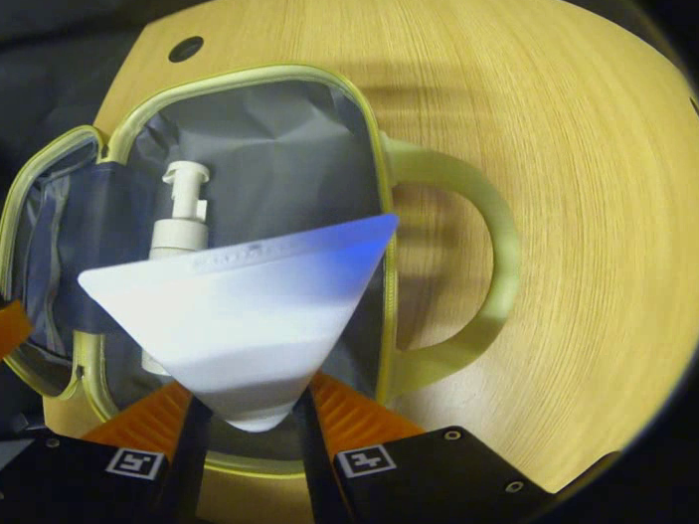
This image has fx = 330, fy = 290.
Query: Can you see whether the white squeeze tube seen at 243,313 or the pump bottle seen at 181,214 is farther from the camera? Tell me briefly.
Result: the pump bottle
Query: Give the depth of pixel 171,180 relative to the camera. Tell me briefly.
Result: 23.1cm.
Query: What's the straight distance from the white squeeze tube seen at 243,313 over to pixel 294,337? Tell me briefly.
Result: approx 1.9cm
